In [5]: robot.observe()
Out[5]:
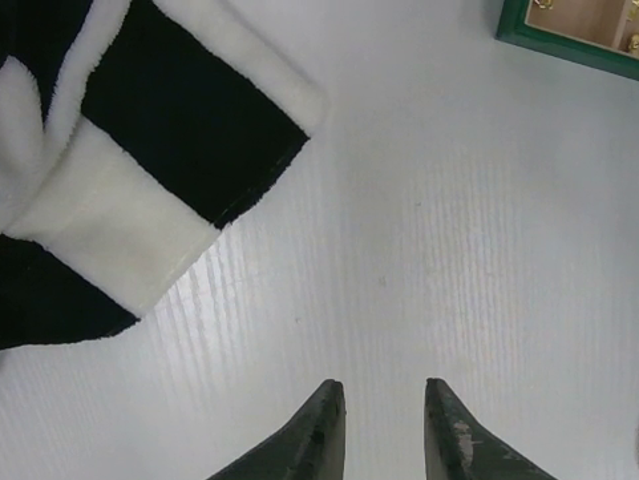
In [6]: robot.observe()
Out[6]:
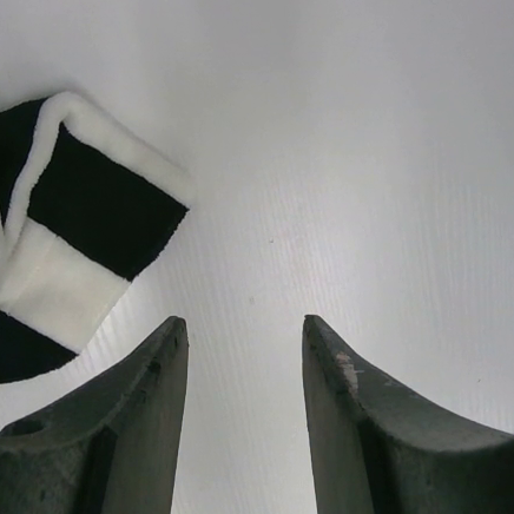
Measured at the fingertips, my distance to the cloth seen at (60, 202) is 0.165 metres.
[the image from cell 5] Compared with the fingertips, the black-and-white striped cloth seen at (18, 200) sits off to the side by 0.125 metres left.
